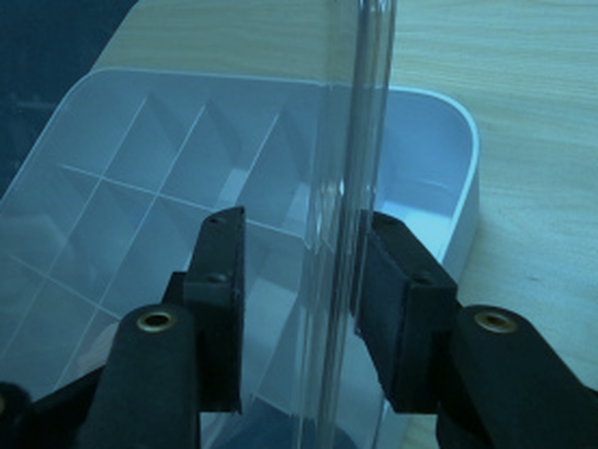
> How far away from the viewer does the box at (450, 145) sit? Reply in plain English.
It's roughly 24.5 cm from the lens.
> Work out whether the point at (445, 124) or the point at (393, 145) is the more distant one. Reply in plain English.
The point at (393, 145), I'd say.
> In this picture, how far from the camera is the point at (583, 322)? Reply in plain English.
23.2 cm or so.
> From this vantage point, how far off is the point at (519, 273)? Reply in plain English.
The point at (519, 273) sits about 25.2 cm away.
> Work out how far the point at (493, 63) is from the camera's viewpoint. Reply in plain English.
31.3 cm or so.
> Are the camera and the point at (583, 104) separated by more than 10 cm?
yes
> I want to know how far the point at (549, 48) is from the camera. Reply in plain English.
I'd estimate 30.1 cm.
